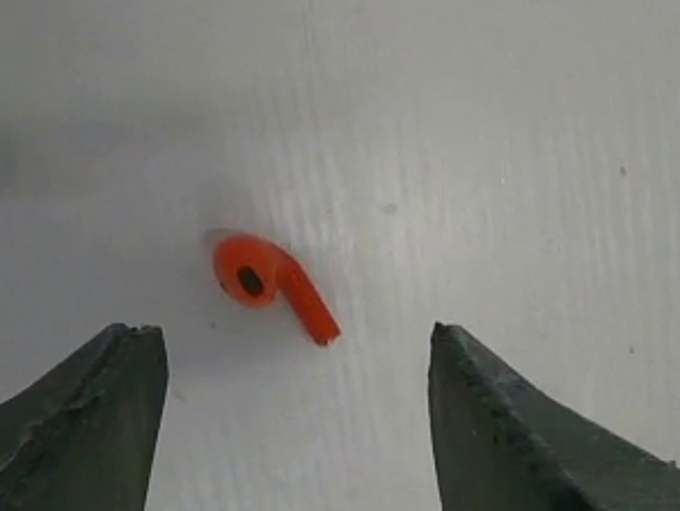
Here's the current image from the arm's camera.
Input: The spot at (607,418): more than 13 cm from the lens or not? Return a boolean.
Output: True
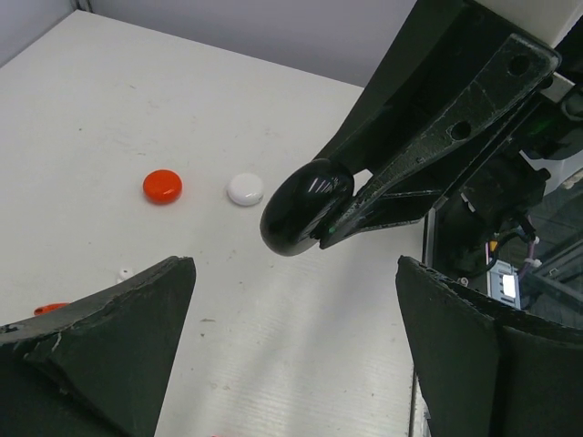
Input: The spot at (82,273): more than 90 cm from the lens or not? Return a boolean.
Output: False
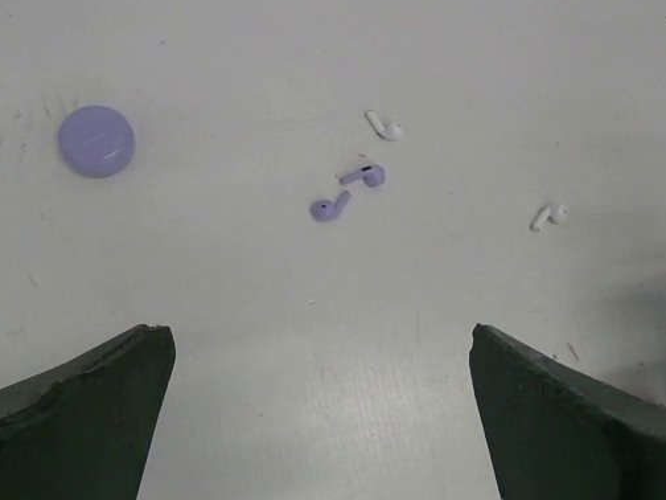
Input: The spot at (628,229): more than 20 cm from the lens or not? Return a boolean.
Output: True
